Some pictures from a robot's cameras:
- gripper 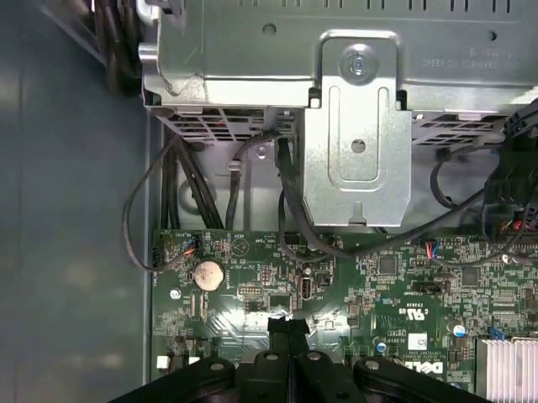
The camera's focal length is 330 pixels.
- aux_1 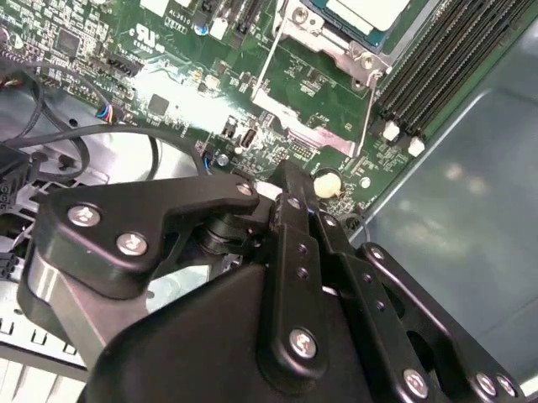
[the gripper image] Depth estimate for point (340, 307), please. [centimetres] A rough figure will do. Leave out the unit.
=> 23
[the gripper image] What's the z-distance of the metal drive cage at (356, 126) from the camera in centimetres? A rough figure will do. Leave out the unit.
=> 15
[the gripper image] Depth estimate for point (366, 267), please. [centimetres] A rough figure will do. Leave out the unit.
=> 23
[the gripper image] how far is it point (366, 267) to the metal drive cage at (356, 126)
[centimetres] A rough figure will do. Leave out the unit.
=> 12
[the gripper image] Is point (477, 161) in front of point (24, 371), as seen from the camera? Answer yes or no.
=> no
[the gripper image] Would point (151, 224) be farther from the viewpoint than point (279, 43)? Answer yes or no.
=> yes
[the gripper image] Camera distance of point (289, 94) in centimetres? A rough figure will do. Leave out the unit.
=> 15
